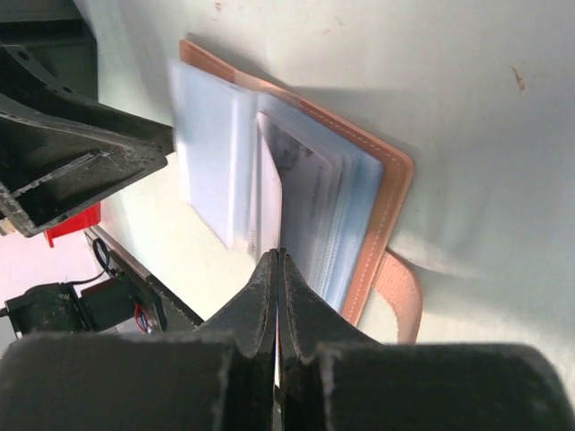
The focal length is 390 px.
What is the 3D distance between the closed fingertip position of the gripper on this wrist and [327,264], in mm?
25

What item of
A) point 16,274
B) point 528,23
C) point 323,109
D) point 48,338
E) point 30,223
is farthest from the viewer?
point 16,274

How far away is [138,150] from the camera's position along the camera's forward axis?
210mm

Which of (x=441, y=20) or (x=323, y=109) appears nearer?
(x=441, y=20)

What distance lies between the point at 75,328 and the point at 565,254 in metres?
0.50

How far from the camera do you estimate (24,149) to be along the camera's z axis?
0.20 meters

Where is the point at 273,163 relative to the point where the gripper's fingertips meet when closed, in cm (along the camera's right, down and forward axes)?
(-0.2, -3.8, 1.1)

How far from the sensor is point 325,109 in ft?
0.51

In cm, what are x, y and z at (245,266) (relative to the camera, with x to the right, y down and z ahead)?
(-2.8, 3.4, 25.7)

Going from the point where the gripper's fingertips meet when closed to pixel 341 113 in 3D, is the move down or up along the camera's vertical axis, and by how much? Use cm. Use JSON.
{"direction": "up", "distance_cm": 5.6}

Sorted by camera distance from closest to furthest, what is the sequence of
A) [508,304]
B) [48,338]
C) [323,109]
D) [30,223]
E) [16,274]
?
[48,338], [508,304], [323,109], [30,223], [16,274]

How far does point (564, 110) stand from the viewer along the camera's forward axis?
0.09 meters

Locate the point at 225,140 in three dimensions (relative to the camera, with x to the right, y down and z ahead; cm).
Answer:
(-3.0, -3.6, 18.7)

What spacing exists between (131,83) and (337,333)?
0.30m

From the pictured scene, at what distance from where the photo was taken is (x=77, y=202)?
0.22 m

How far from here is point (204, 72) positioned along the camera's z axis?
20.0 centimetres

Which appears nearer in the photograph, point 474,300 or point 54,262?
point 474,300

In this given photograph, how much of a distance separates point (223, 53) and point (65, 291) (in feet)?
1.36

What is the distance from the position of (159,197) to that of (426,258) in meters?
0.27

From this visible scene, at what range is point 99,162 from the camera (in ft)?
0.69

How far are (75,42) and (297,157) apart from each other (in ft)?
0.94

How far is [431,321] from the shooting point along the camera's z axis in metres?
0.15

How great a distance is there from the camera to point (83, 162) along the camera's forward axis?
0.679ft

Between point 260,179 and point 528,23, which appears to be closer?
point 528,23

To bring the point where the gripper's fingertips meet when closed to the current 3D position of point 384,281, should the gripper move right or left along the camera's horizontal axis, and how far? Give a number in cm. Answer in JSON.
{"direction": "right", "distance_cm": 4.4}

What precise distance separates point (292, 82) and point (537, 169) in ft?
0.33

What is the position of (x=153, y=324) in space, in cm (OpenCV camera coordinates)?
(-17.2, 13.9, 49.0)
